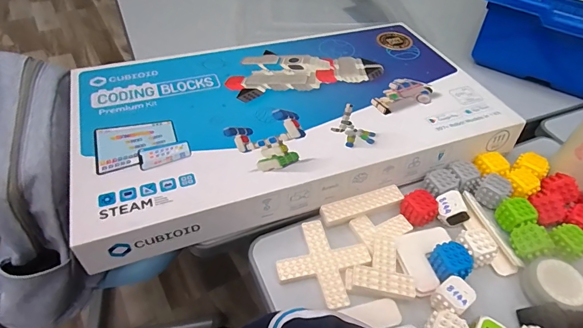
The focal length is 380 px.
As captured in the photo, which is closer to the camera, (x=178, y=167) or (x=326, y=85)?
(x=178, y=167)

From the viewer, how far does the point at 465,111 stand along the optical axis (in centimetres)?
50.8

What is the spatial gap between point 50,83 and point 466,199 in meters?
0.55

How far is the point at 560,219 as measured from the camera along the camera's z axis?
1.443 ft

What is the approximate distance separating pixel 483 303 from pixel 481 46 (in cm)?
49.6

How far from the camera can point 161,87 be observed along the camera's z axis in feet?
1.68

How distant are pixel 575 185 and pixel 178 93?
1.699ft

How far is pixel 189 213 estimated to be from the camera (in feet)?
1.24

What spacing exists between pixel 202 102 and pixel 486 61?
0.54 metres

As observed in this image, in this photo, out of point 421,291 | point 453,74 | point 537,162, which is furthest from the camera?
point 453,74

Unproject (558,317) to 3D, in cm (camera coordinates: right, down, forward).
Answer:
(25.7, 14.8, 36.4)

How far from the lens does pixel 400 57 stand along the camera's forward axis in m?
0.60

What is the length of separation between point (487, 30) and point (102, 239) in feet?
2.23

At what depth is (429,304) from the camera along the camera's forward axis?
383mm

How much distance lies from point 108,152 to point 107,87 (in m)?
0.12

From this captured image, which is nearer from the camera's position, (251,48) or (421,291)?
(421,291)

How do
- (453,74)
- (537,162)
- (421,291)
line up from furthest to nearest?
1. (453,74)
2. (537,162)
3. (421,291)

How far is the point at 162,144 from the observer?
441 millimetres

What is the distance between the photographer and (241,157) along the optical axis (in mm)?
433

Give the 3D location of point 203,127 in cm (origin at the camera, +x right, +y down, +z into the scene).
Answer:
(-10.8, -4.5, 46.1)

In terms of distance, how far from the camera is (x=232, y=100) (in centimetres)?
50.8

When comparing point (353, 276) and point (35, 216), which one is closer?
point (353, 276)

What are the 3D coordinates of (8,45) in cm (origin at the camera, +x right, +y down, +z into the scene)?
(-130.5, -54.9, 173.8)
